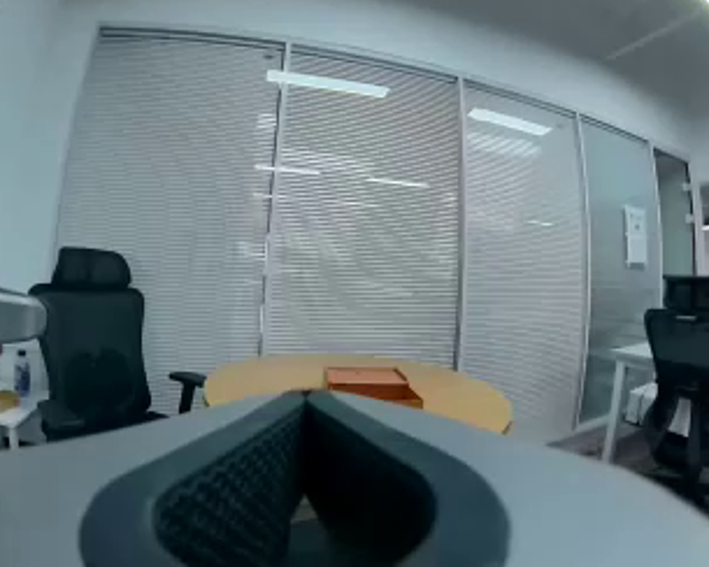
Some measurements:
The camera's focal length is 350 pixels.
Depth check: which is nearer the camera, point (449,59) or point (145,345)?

Should be point (145,345).

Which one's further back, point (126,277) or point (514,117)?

I think point (514,117).

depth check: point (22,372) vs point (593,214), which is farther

Point (593,214).

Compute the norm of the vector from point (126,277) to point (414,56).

The distance is about 2.03 meters.

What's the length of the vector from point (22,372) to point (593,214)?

3.58 meters or so.

